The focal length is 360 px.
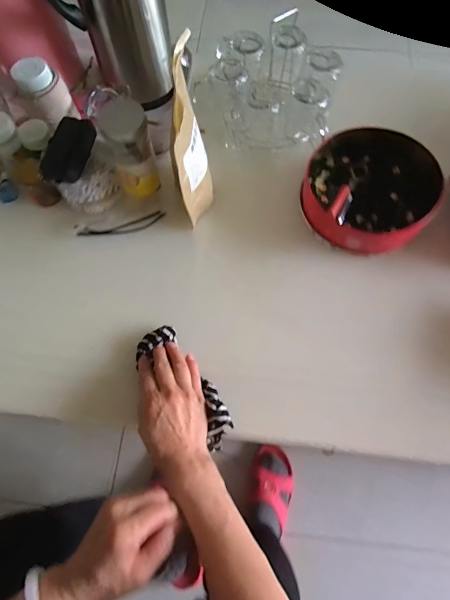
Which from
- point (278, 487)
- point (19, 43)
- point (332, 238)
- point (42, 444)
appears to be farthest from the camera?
point (42, 444)

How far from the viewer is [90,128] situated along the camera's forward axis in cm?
51.0

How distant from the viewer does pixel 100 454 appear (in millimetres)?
898

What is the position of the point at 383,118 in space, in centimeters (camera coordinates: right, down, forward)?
(45.4, -51.9, 101.5)

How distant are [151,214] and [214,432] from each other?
330mm

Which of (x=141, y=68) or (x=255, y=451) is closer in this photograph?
(x=141, y=68)

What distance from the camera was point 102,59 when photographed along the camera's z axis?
58.9 cm

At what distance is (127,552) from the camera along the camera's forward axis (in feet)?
1.008

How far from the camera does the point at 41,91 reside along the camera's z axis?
49.8 centimetres

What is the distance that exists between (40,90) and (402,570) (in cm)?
112.5

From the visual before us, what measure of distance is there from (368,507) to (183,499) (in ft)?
2.233

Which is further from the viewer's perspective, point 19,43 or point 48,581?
point 19,43

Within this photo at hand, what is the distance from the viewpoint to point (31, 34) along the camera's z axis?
0.566 meters

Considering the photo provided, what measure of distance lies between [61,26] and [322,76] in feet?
1.476

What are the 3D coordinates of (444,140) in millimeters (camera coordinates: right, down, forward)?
(582, -422, 941)

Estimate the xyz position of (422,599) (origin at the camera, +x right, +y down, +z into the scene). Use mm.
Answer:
(412, 625, 740)

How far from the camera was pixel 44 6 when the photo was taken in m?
0.570

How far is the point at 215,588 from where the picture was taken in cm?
30.7

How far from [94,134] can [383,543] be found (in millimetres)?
1003

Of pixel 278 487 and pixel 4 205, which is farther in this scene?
pixel 278 487

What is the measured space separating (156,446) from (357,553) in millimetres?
703

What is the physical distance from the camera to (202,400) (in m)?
0.431

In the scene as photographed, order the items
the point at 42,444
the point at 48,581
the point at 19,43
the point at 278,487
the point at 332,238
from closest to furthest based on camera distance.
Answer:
the point at 48,581, the point at 332,238, the point at 19,43, the point at 278,487, the point at 42,444
